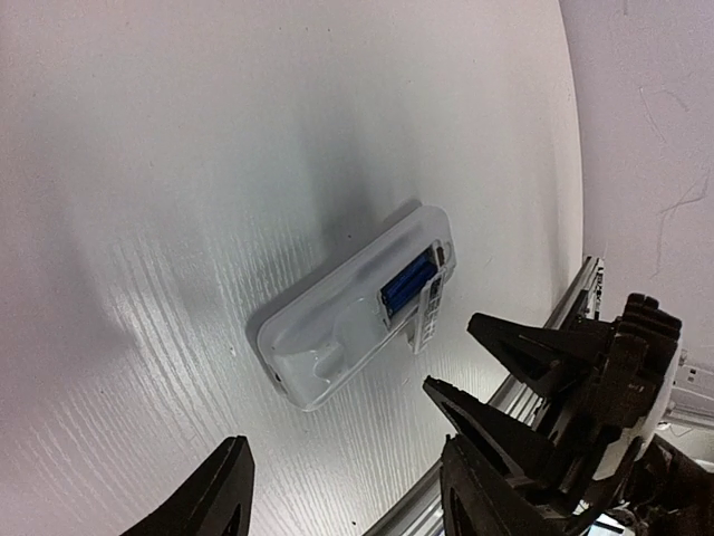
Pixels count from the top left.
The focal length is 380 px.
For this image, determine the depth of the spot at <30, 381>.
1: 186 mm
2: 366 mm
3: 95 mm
3

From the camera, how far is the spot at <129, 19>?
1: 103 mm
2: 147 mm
1

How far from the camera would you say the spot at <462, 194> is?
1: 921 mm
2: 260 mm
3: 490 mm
2

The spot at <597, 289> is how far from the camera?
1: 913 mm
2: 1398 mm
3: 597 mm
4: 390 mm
3

